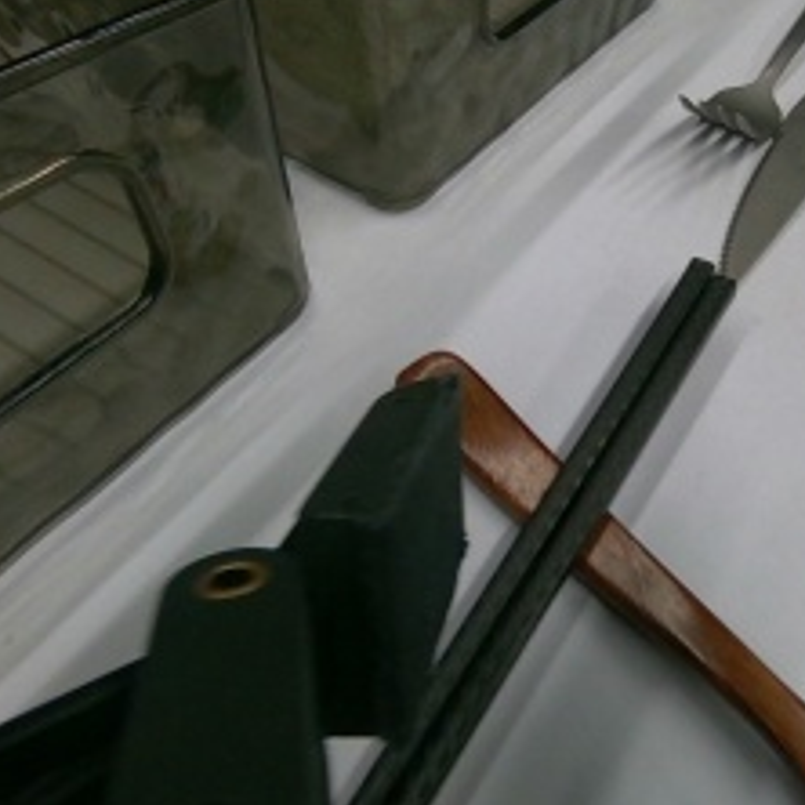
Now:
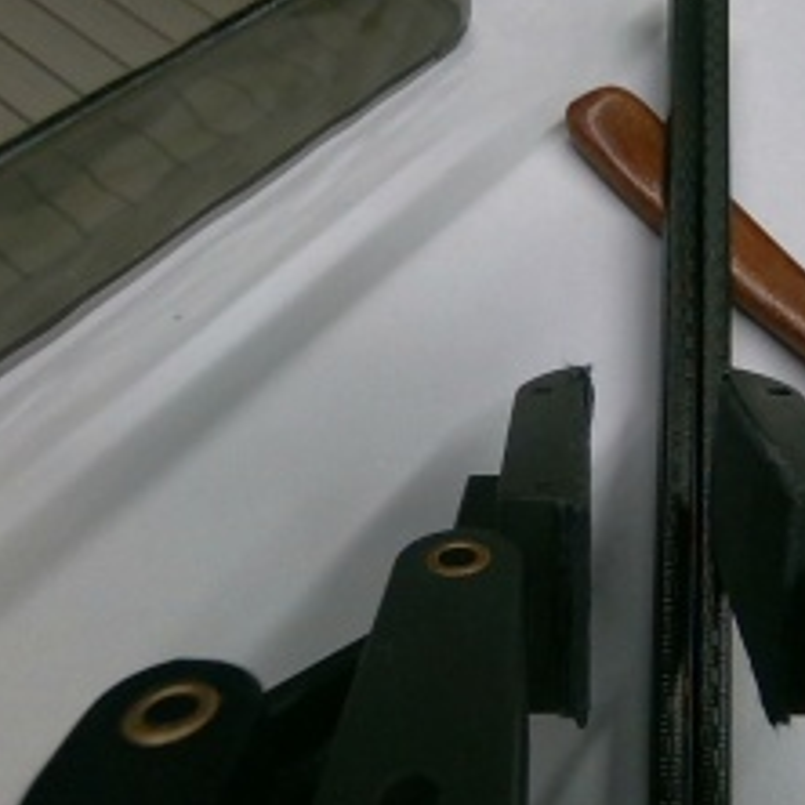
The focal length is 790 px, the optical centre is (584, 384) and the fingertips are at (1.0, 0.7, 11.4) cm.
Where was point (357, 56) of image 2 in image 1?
[190, 352]
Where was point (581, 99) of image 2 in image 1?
[412, 366]
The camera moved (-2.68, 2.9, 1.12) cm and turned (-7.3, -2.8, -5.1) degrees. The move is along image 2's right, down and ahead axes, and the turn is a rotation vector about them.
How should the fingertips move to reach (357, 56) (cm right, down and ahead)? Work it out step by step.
Match in image 1: (190, 352)
Lens distortion: small
Corrected for the turn = (190, 352) rotated by (7.3, 2.8, 5.1) degrees = (240, 219)
Shift in y = 219 - 56 = 163 px
Pixels from centre = 219 - 384 = -165 px
Depth = (focal length · move down - pixels from centre · move ahead) / shift = (790 · 2.9 - (-165) · 1.12) / 163 = (2291 - (-184.8)) / 163 = 2475.8 / 163 = 15.2 cm
Right of the camera = (x - centre x) · depth / focal length = (357 - 584) · 15.2 / 790 = -4.4 cm
Down from the camera = (y - centre y) · depth / focal length = (56 - 384) · 15.2 / 790 = -6.3 cm
From the fingertips = (right, down, depth) - fingertips = (-4.4, -6.3, 15.2) - (1.0, 0.7, 11.4) = (-5.4, -7.0, 3.8) cm
Would the fingertips close on that exact spot? no
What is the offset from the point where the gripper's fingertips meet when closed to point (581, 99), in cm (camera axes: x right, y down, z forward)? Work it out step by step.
Match in image 1: (412, 366)
Lens distortion: small
Corrected for the turn = (412, 366) rotated by (7.3, 2.8, 5.1) degrees = (457, 252)
Shift in y = 252 - 99 = 153 px
Pixels from centre = 252 - 384 = -132 px
Depth = (focal length · move down - pixels from centre · move ahead) / shift = (790 · 2.9 - (-132) · 1.12) / 153 = (2291 - (-147.84)) / 153 = 2438.84 / 153 = 15.9 cm
Right of the camera = (x - centre x) · depth / focal length = (581 - 584) · 15.9 / 790 = -0.1 cm
Down from the camera = (y - centre y) · depth / focal length = (99 - 384) · 15.9 / 790 = -5.7 cm
From the fingertips = (right, down, depth) - fingertips = (-0.1, -5.7, 15.9) - (1.0, 0.7, 11.4) = (-1.1, -6.4, 4.5) cm
Would the fingertips close on that exact spot? no
